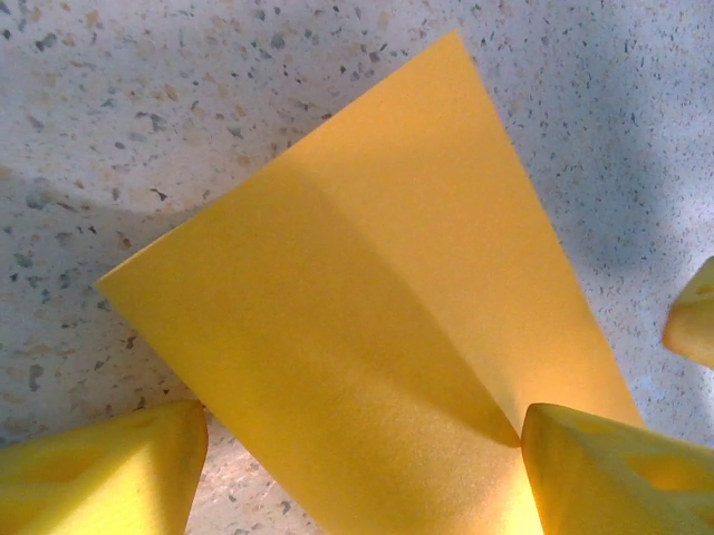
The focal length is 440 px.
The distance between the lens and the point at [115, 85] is 3 in.
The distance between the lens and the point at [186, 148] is 4 in.
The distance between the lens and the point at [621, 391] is 5 in.
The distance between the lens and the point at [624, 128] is 8 in.
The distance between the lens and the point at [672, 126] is 9 in.
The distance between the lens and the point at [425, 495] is 4 in.
